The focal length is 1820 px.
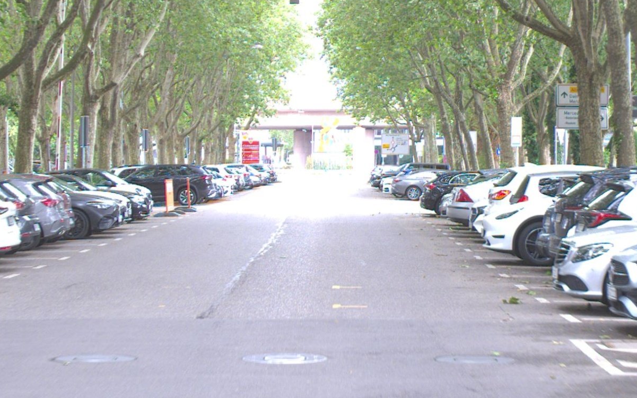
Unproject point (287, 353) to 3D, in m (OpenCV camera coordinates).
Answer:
(-0.25, 1.26, 15.04)

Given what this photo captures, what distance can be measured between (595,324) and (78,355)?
554 centimetres

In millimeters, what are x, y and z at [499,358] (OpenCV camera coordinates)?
(1466, 1287, 14709)

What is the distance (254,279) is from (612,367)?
11.0 metres

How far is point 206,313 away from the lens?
62.6 ft

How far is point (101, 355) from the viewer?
14.9 m

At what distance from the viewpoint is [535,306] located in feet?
66.2

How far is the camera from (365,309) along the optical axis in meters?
19.8

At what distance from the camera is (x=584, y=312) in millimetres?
19675

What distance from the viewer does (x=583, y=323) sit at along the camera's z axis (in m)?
17.9

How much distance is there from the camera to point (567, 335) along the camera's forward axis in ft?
54.5

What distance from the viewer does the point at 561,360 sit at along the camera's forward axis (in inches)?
577

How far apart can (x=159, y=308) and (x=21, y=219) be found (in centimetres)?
776

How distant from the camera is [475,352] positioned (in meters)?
15.2

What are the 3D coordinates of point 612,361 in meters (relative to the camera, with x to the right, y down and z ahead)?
(2.36, 1.29, 14.60)
